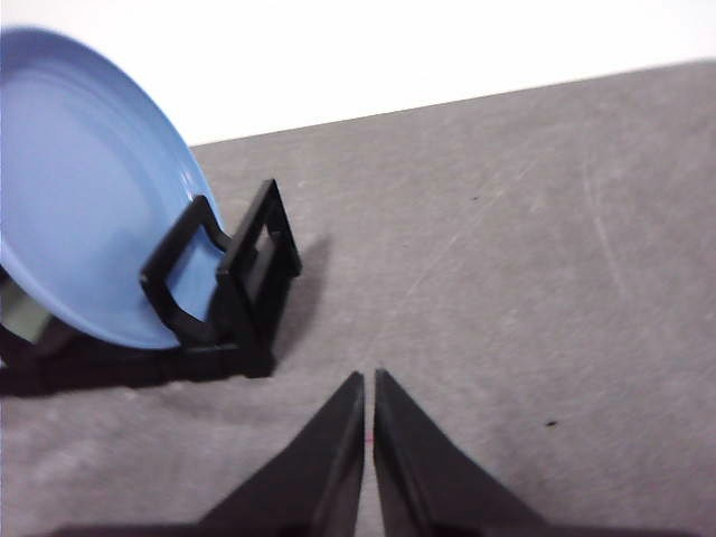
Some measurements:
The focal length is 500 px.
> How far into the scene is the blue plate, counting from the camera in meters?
approx. 0.324 m
